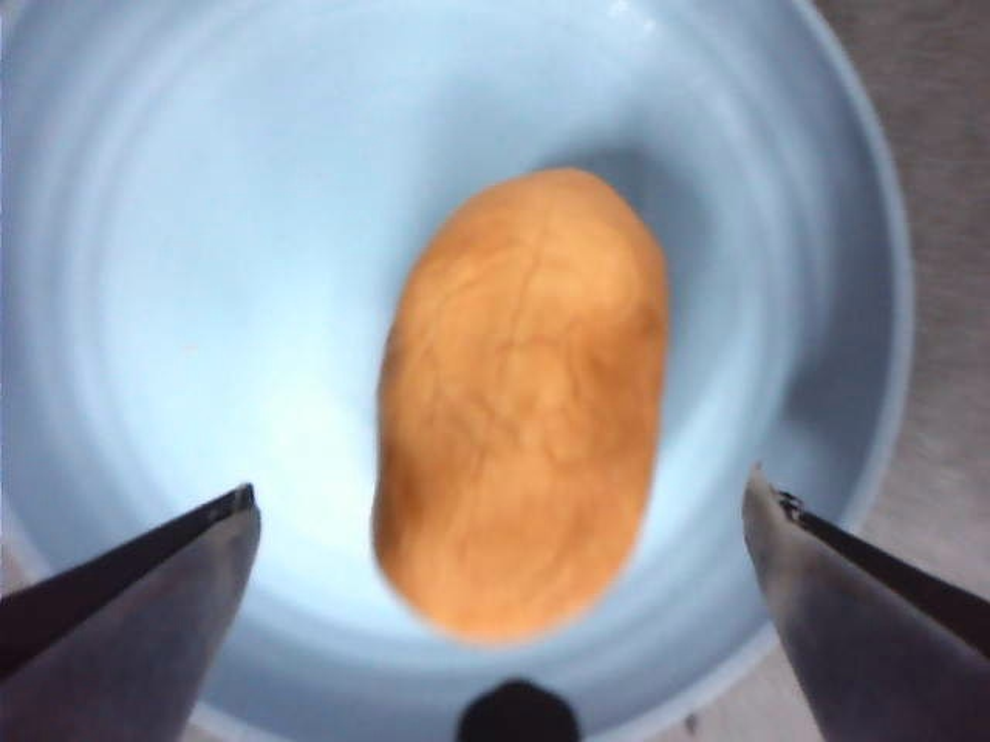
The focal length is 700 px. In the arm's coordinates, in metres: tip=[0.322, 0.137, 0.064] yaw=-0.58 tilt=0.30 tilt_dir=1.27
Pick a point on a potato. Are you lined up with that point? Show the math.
Potato: at (526, 402)
Spot straight below the gripper: (513, 536)
Offset right in the image ~ 0.003 m
Offset up in the image ~ 0.025 m
Image right, in the arm's axes = (cos(yaw), sin(yaw)) = (cos(-0.58), sin(-0.58)) = (0.836, -0.548)
Image up, in the arm's axes = (-sin(yaw), cos(yaw)) = (0.548, 0.836)
Move = offset right * image right + offset up * image up = 0.003 * (0.836, -0.548) + 0.025 * (0.548, 0.836) = (0.016, 0.019) m
Target = tip + move = (0.322, 0.137) + (0.016, 0.019) = (0.338, 0.156) m
Length of the move = sqrt(0.016**2 + 0.019**2) = 0.025 m
Lined up (within 0.02 m)? 0.025 >= 0.02, so no
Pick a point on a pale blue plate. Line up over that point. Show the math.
Pale blue plate: at (186, 232)
Spot straight below the gripper: (513, 536)
Offset right in the image ~ -0.079 m
Offset up in the image ~ 0.057 m
Image right, in the arm's axes = (cos(yaw), sin(yaw)) = (cos(-0.58), sin(-0.58)) = (0.836, -0.548)
Image up, in the arm's axes = (-sin(yaw), cos(yaw)) = (0.548, 0.836)
Move = offset right * image right + offset up * image up = -0.079 * (0.836, -0.548) + 0.057 * (0.548, 0.836) = (-0.035, 0.091) m
Target = tip + move = (0.322, 0.137) + (-0.035, 0.091) = (0.287, 0.228) m
Length of the move = sqrt((-0.035)**2 + 0.091**2) = 0.097 m
Lined up already (within 0.02 m)? 0.097 >= 0.02, so no
